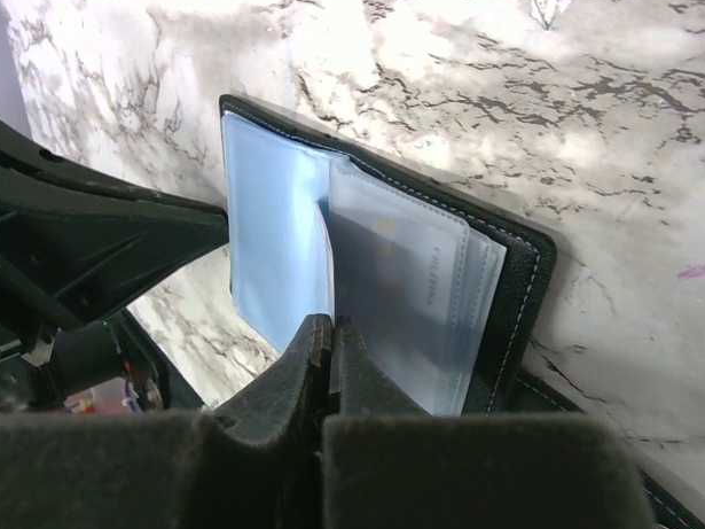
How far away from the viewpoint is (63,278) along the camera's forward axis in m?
0.21

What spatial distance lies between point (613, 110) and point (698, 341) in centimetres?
5.1

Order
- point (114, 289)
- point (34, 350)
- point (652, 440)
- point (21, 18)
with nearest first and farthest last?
point (652, 440) → point (34, 350) → point (114, 289) → point (21, 18)

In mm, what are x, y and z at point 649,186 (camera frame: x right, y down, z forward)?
(61, -16, 101)

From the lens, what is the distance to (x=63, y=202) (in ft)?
0.64

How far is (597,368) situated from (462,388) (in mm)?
39

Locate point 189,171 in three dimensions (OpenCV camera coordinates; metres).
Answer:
(-0.088, -0.050, 0.269)

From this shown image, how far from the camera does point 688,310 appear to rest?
0.10m

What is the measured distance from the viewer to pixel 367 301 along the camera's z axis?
169 mm

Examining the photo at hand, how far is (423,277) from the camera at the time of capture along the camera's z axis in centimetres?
14.6

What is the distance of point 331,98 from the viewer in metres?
0.17

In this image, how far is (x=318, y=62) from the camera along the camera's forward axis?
6.57 inches

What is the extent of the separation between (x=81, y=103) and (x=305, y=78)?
0.968 ft

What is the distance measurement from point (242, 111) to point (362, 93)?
66mm

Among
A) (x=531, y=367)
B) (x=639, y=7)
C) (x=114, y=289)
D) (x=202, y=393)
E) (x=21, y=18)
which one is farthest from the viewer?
(x=21, y=18)

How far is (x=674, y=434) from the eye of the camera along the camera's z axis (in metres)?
0.11

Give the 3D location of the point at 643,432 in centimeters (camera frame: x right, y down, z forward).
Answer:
(6.9, 4.0, 11.7)

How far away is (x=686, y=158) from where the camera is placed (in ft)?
0.31

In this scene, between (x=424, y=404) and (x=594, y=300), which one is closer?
(x=594, y=300)

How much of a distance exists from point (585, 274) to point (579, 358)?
0.02 m

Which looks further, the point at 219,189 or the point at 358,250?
the point at 219,189

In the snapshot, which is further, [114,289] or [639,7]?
[114,289]

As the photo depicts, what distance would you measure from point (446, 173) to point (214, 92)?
0.439ft
